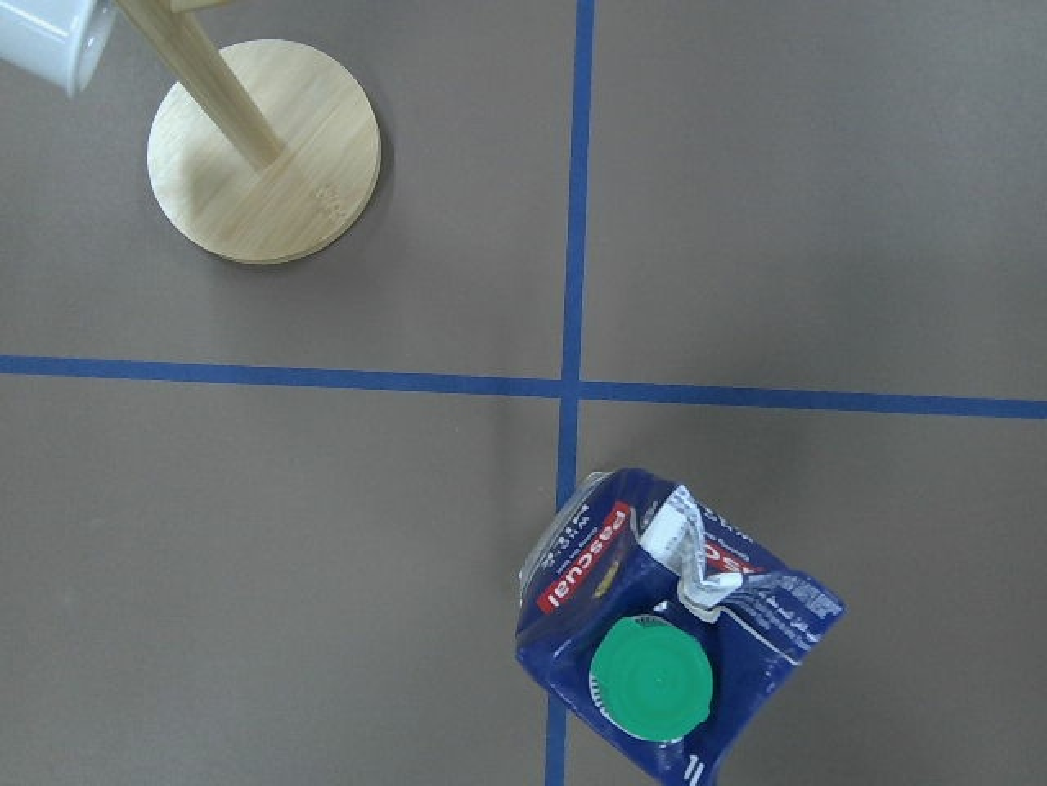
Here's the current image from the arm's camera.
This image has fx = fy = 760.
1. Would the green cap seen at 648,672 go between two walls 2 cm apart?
no
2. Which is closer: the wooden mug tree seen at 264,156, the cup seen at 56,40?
the cup
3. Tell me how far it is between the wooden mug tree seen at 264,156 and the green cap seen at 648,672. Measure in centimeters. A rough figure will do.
33 cm
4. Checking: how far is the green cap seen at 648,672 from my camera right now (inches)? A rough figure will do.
8 in
